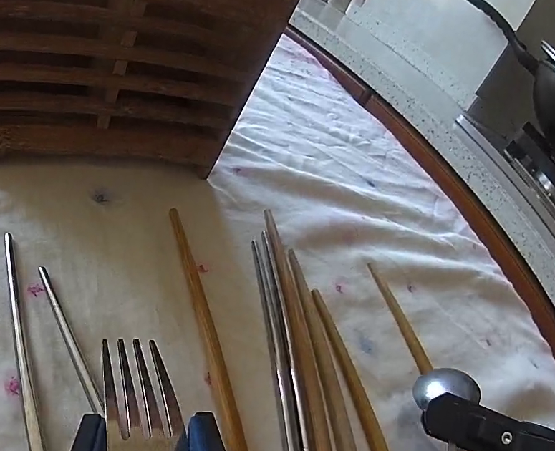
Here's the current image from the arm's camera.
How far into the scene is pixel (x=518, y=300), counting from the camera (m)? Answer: 0.410
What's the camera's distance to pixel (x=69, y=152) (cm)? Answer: 20.2
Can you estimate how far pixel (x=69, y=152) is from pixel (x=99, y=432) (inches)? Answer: 6.0
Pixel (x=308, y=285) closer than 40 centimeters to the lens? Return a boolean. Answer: True
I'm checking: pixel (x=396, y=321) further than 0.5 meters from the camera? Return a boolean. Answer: False
